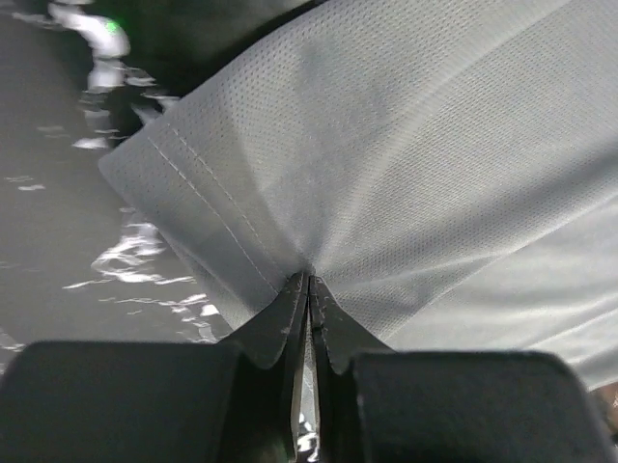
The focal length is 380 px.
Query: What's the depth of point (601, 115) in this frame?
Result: It's roughly 142 mm from the lens.
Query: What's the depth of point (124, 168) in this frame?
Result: It's roughly 106 mm from the lens.
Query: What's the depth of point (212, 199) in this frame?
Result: It's roughly 120 mm from the lens.
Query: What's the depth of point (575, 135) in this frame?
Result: It's roughly 145 mm from the lens.
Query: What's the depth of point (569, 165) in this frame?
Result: It's roughly 152 mm from the lens.
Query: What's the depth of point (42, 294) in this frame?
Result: It's roughly 126 mm from the lens.
